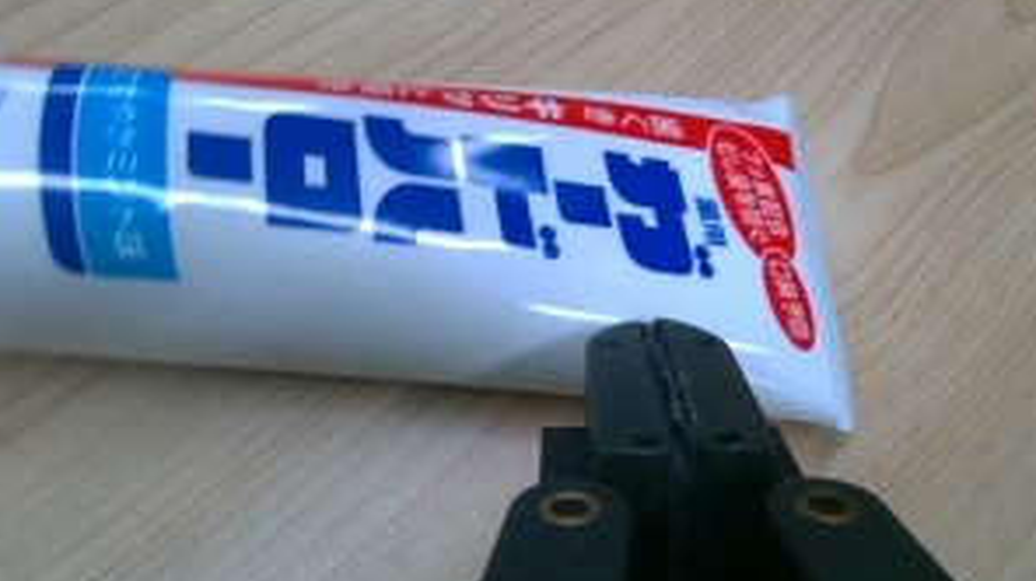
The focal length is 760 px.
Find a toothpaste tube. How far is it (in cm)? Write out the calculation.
Pixel: (358, 229)
Edges: (334, 371), (349, 88)
Span in pixels = √((349 - 334)² + (371 - 88)²) = 283 px
Real span ≈ 4.0 cm
Distance from the camera = focal length · real span / span in pixels = 760 · 4.0 / 283 = 10.7 cm
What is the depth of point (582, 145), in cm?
11.3
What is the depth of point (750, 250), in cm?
11.5
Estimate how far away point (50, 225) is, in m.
0.092
